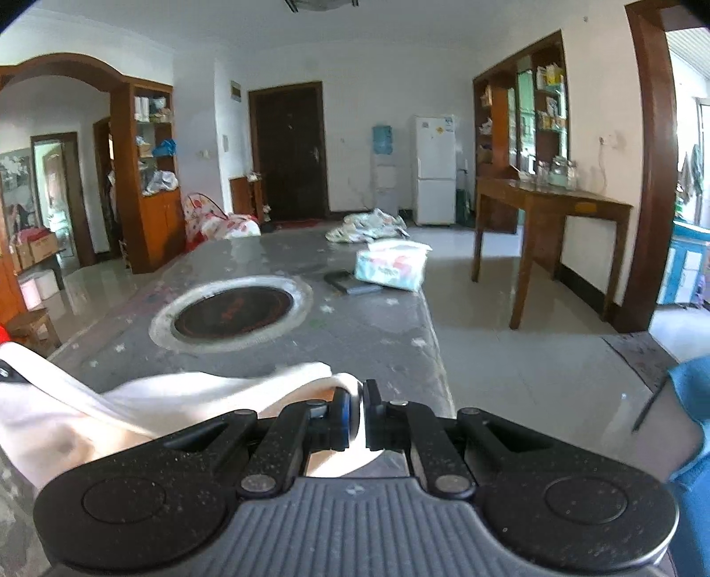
Operator: Which has the lower depth value, pixel (x=483, y=337) or pixel (x=297, y=65)?
Robot: pixel (x=483, y=337)
Operator: Which of these two is further from the camera: pixel (x=270, y=109), pixel (x=198, y=73)?
Robot: My answer is pixel (x=270, y=109).
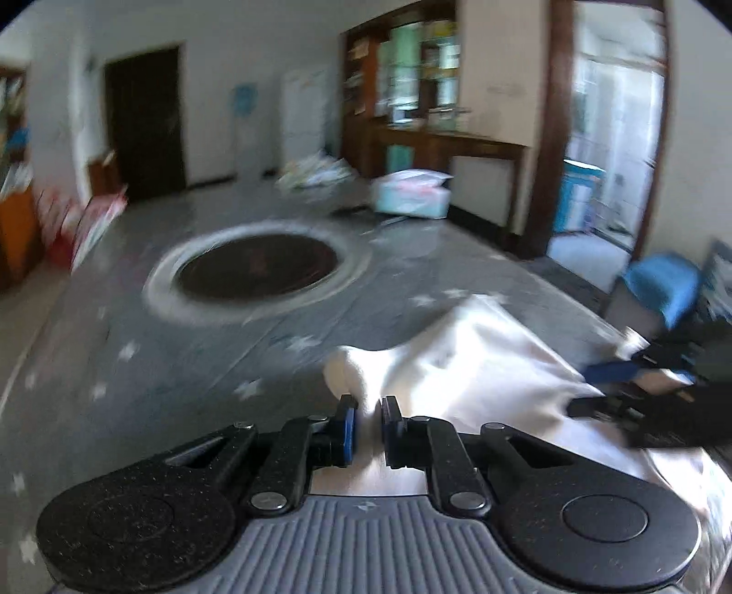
Operator: Which has the lower depth value, pixel (x=119, y=105) or pixel (x=246, y=567)?
Robot: pixel (x=246, y=567)
Operator: Which of these two is further from the camera: pixel (x=464, y=389), pixel (x=283, y=223)?
Robot: My answer is pixel (x=283, y=223).
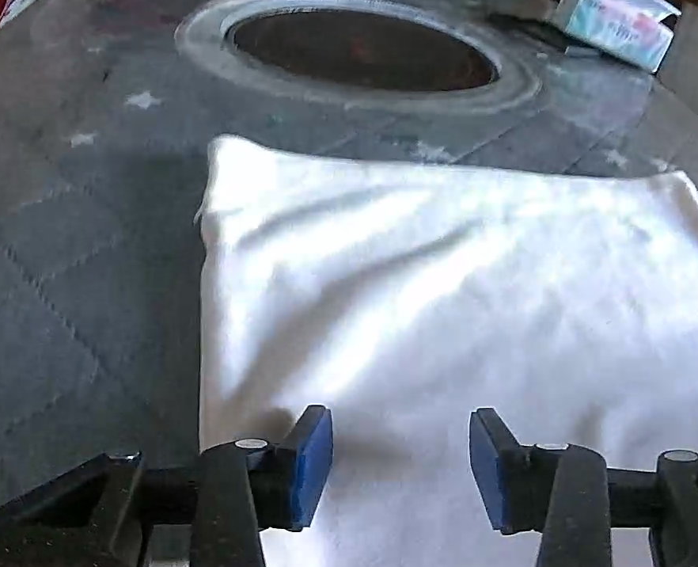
Operator: Which has the lower depth value, pixel (x=288, y=389) or pixel (x=394, y=173)?
Robot: pixel (x=288, y=389)
Operator: Which of these two is further from the camera: pixel (x=36, y=294), pixel (x=221, y=68)?
Robot: My answer is pixel (x=221, y=68).
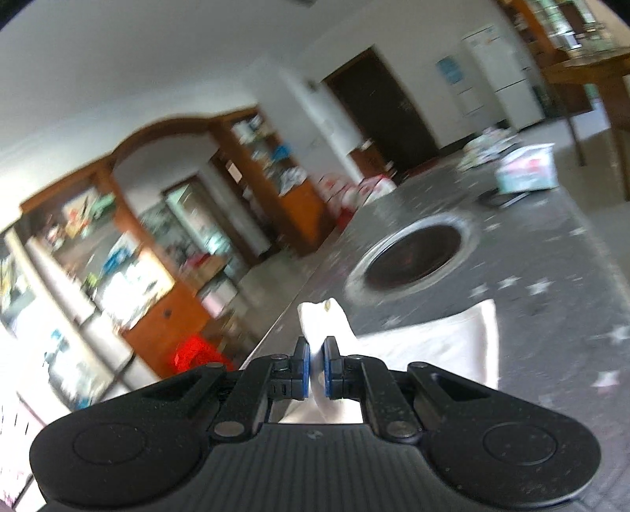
Operator: Which has the lower depth value, pixel (x=322, y=74) or pixel (x=504, y=93)?
Robot: pixel (x=504, y=93)
Operator: Which of these two is further from the camera: pixel (x=210, y=219), pixel (x=232, y=290)?
Robot: My answer is pixel (x=210, y=219).
